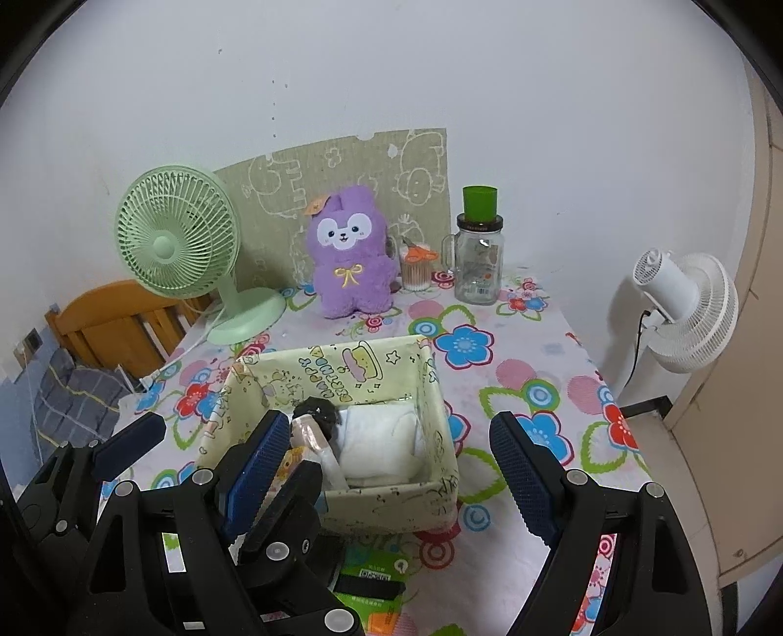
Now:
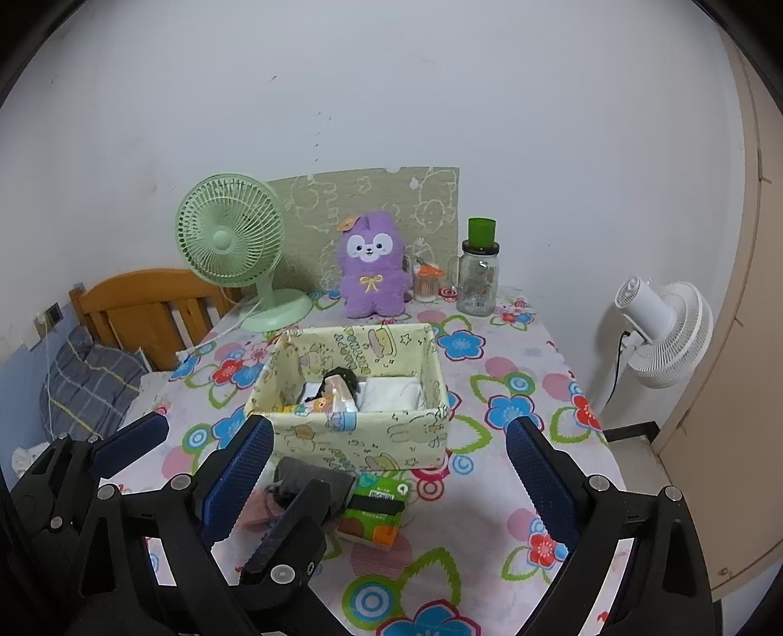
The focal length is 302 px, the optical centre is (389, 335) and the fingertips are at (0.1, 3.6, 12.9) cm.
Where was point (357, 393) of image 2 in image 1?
[337, 429]
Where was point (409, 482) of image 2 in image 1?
[409, 553]
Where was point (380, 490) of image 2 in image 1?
[373, 569]
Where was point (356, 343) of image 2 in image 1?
[328, 367]
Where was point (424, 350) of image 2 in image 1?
[419, 371]
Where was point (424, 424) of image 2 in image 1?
[423, 501]
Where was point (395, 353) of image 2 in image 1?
[381, 376]
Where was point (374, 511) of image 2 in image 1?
[368, 596]
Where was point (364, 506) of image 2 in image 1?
[354, 589]
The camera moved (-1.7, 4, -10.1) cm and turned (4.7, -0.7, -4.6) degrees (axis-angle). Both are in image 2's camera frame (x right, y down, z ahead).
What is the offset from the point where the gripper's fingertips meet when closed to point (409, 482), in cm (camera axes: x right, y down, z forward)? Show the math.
Match in image 1: (409, 553)
Lens distortion: too large to triangulate
Depth by eye ≈ 27.2 cm
Right of the camera ≈ 2.0 cm
Down from the camera ≈ 14.5 cm
From the fingertips = (right, down, depth) − fingertips = (2.0, 14.5, 27.2) − (0.1, 3.6, 12.9) = (1.9, 10.9, 14.3) cm
If I closed now, would that point be between the fingertips? no
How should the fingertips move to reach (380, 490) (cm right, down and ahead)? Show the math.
Match in image 1: (373, 569)
Lens distortion: too large to triangulate
Depth by eye ≈ 26.5 cm
Right of the camera ≈ -0.8 cm
Down from the camera ≈ 15.1 cm
From the fingertips = (right, down, depth) − fingertips = (-0.8, 15.1, 26.5) − (0.1, 3.6, 12.9) = (-0.9, 11.5, 13.6) cm
If I closed now, would that point be between the fingertips? no
